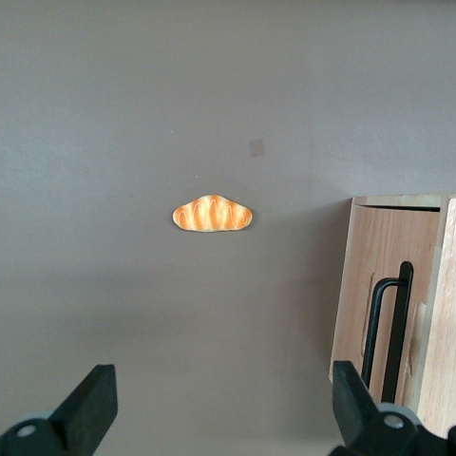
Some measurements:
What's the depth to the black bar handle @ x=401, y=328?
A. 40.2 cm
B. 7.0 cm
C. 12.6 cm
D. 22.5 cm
A
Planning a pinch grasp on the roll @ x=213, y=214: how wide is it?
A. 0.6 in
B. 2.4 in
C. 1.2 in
B
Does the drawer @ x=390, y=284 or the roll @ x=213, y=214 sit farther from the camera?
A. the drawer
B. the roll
B
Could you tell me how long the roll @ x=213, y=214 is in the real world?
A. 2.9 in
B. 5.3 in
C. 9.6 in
B
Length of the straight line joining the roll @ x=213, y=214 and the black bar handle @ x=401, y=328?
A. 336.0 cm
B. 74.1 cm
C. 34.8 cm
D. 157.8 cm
C
